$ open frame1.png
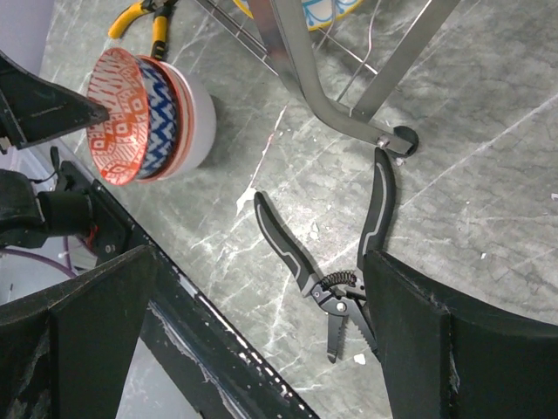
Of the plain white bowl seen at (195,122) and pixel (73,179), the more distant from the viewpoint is pixel (73,179).
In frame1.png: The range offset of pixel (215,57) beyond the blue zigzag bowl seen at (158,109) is 8.3 cm.
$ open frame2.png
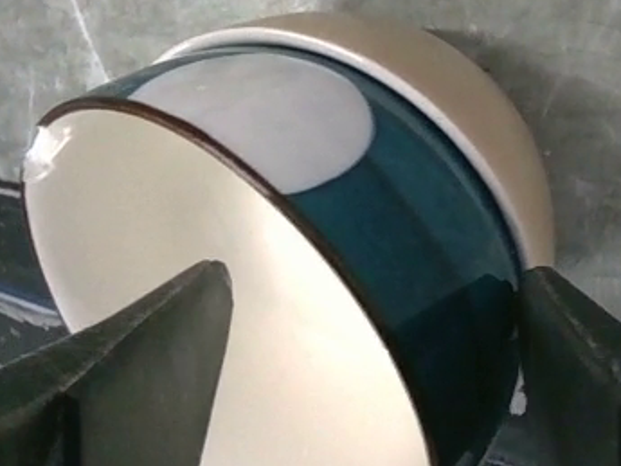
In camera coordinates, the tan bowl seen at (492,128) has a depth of 16.2 cm.
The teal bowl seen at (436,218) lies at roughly 13.3 cm from the camera.
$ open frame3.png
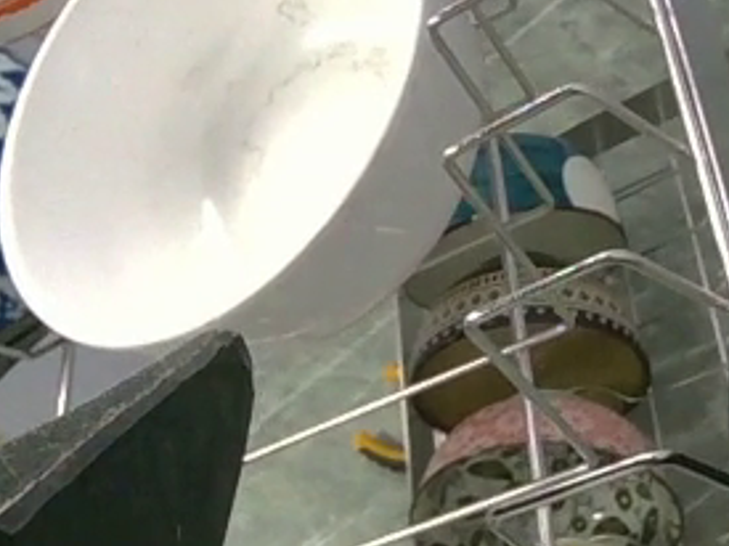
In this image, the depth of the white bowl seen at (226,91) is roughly 26.6 cm.
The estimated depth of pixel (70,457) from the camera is 10.4 cm.
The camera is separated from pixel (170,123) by 26.6 cm.
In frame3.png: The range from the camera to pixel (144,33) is 26.8 cm.
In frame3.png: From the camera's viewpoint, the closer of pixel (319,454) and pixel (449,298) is pixel (449,298).
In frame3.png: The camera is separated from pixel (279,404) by 77.1 cm.
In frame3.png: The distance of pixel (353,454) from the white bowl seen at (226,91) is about 47.0 cm.
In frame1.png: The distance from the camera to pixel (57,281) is 60.9 cm.
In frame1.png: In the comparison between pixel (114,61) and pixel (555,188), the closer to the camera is pixel (555,188).
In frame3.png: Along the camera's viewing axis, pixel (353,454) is 71.0 cm out.
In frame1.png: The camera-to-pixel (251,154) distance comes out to 36.7 cm.
